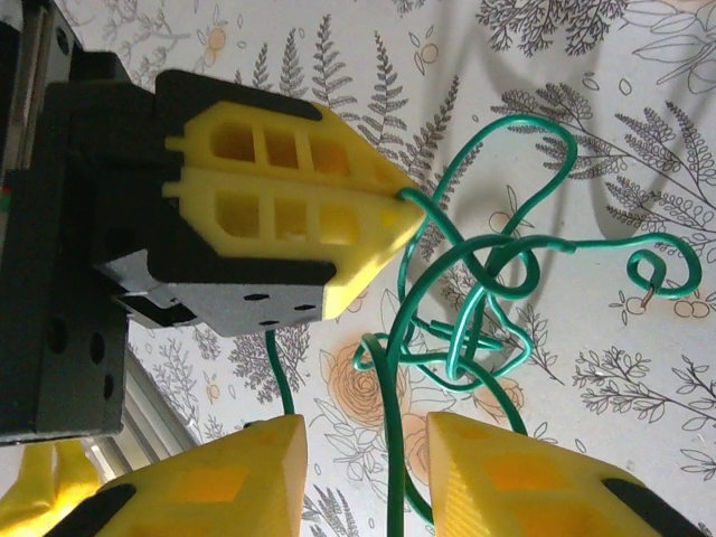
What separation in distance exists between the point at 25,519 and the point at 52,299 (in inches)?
10.79

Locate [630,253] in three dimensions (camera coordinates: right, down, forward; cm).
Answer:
(8.8, -0.5, 14.1)

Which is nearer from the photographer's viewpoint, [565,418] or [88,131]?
[88,131]

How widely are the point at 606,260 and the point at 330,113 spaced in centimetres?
10.2

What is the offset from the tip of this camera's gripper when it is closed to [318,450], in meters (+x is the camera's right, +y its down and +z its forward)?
(-0.022, 0.052, 0.117)

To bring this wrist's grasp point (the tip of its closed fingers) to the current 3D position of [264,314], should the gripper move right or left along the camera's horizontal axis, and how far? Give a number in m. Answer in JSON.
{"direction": "left", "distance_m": 0.026}

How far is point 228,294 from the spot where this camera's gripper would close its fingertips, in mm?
42

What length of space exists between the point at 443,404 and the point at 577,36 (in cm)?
14.3

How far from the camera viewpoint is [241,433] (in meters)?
0.08

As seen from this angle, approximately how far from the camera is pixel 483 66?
0.16 metres

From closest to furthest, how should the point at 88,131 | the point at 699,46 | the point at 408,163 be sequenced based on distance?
1. the point at 88,131
2. the point at 699,46
3. the point at 408,163

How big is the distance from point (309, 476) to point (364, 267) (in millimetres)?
154

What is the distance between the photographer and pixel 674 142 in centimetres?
13.4

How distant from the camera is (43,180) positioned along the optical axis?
0.08 m

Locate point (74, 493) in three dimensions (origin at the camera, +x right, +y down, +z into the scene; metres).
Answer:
(-0.184, 0.145, 0.277)

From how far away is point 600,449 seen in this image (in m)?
0.15

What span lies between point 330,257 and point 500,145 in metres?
0.10

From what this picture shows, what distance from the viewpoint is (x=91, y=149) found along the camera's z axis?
0.09m

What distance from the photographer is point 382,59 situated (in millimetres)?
183

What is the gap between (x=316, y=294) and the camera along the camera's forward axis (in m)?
0.10

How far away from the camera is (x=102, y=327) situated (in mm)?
95

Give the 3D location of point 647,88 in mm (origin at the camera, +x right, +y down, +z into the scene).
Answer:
(91, -57, 137)

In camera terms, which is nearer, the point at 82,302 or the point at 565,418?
the point at 82,302

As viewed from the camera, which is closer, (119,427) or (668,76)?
(119,427)

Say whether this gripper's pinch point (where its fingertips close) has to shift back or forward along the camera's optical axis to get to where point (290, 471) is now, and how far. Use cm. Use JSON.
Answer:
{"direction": "back", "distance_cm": 2.1}

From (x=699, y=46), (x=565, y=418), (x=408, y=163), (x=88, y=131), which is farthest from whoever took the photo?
(x=408, y=163)

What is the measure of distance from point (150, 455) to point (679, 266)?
303mm
